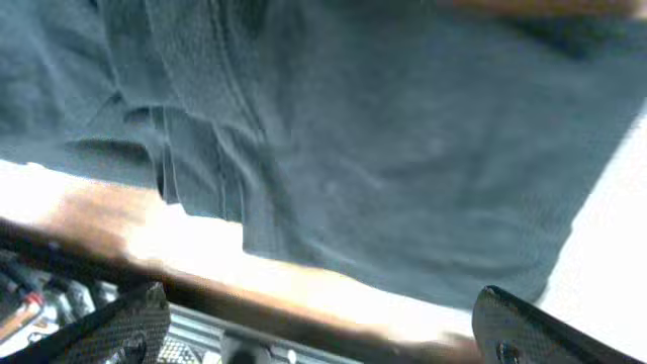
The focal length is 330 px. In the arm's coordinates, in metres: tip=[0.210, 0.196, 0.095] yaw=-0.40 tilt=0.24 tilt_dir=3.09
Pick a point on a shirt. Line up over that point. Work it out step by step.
Shirt: pixel (384, 143)
Where the gripper would land: (366, 148)
Offset right in the picture ≈ 0.010 m
Offset up in the picture ≈ 0.004 m
Picture right, in the arm's axes = (cos(yaw), sin(yaw)) = (cos(-0.40), sin(-0.40)) = (0.921, -0.389)
Picture up, in the arm's axes = (-sin(yaw), cos(yaw)) = (0.389, 0.921)
Move = offset right × picture right + offset up × picture up = 0.010 × (0.921, -0.389) + 0.004 × (0.389, 0.921) = (0.011, 0.000) m
Goal = tip + move = (0.210, 0.196) + (0.011, 0.000) = (0.221, 0.196) m
Length of the move = √(0.011² + 0.000²) = 0.011 m
Lined up to begin with (within 0.02 m)? 0.011 < 0.02, so yes
